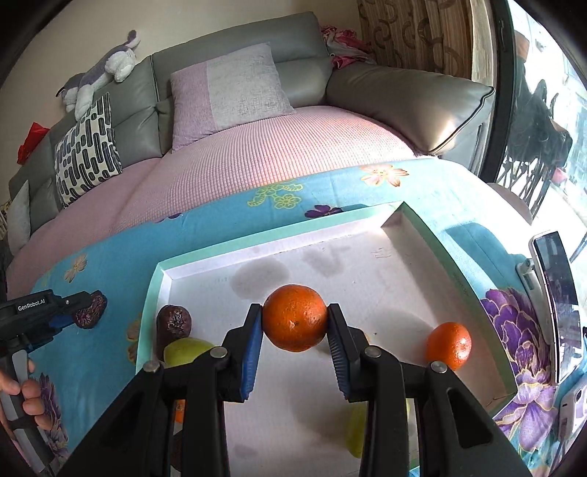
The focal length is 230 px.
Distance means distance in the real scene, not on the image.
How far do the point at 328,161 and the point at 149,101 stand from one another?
0.920m

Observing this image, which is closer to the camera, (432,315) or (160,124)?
(432,315)

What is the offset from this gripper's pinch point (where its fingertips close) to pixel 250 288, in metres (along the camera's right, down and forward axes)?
(-0.043, 0.000, 0.091)

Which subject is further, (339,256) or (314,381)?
(339,256)

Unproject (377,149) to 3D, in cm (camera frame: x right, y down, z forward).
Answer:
(17.5, -21.2, 40.7)

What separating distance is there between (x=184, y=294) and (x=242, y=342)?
175mm

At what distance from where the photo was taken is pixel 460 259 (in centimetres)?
19.5

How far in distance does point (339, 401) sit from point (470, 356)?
120 mm

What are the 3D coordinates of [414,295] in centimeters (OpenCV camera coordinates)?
(11.3, 4.0, 18.5)

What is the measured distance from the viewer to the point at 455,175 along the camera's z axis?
0.304m

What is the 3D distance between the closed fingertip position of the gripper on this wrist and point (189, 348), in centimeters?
9.0

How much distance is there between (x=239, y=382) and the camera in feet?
0.215

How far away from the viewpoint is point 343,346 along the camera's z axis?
0.080m

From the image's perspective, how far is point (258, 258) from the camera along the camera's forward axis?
244mm

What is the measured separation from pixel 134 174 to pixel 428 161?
0.888 m

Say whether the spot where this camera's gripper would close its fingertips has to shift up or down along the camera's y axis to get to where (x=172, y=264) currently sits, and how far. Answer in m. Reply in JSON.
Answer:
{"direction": "up", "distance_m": 0.023}

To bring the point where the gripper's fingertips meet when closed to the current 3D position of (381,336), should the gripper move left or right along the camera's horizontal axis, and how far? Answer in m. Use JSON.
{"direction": "right", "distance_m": 0.073}

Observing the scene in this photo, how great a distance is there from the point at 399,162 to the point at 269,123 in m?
0.386

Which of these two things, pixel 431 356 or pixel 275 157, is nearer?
pixel 431 356

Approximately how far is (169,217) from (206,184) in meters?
0.098

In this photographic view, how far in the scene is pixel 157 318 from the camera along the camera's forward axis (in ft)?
0.584

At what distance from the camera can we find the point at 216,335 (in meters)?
0.190

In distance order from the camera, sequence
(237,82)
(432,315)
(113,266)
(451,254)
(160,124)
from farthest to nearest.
(160,124)
(237,82)
(113,266)
(451,254)
(432,315)

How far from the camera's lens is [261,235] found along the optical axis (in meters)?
0.230

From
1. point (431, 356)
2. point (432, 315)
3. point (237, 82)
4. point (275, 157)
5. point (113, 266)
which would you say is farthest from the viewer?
point (237, 82)

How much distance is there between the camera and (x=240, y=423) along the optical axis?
135 millimetres

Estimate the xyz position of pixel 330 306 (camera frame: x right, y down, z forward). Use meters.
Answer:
(0.019, 0.028, 0.111)
